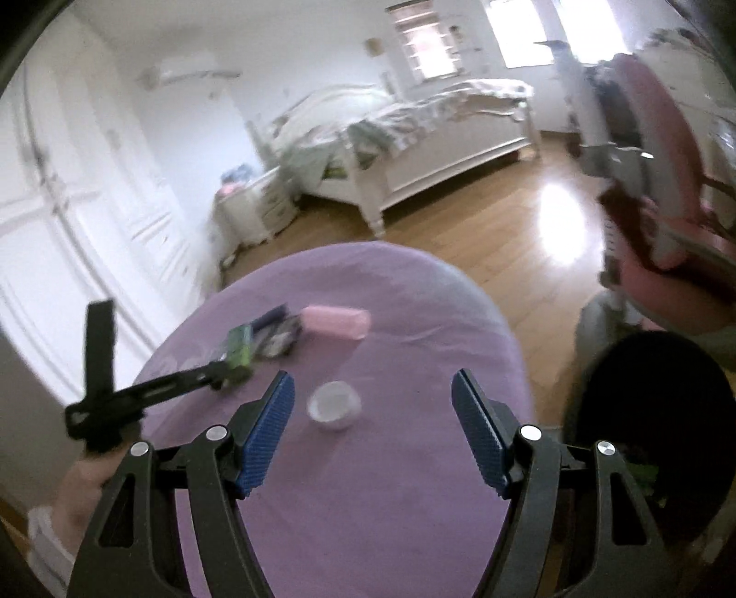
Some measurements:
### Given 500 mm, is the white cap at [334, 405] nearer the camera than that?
yes

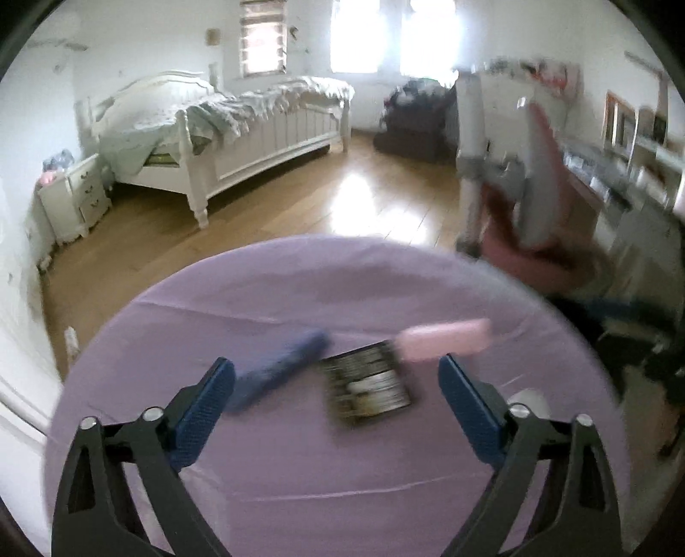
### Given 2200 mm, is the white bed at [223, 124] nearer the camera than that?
yes

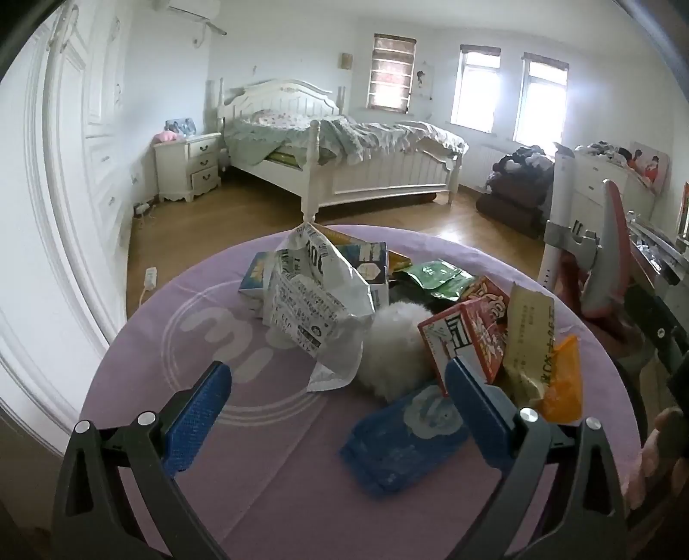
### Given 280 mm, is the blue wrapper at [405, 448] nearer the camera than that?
yes

